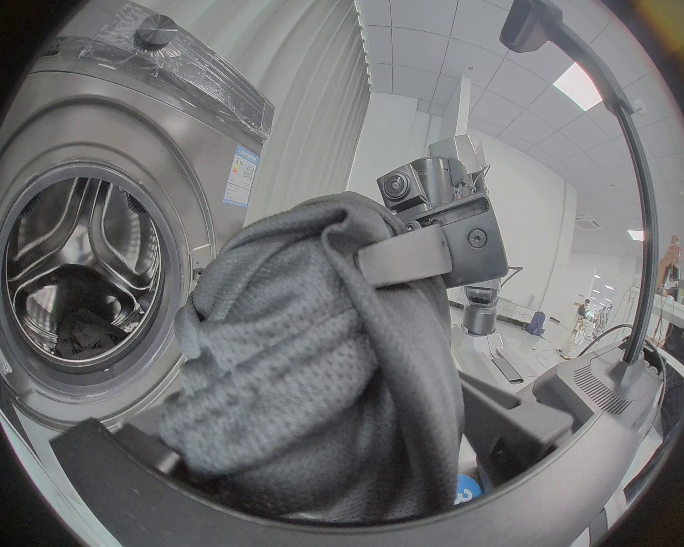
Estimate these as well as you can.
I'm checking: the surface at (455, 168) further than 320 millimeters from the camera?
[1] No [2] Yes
[1] No
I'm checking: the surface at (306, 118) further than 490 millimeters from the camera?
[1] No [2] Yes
[2] Yes
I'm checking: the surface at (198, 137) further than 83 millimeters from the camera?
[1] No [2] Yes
[2] Yes
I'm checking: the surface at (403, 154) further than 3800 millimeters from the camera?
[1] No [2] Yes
[1] No
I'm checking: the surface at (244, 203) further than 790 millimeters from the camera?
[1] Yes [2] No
[2] No
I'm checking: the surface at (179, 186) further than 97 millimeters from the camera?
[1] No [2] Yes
[2] Yes
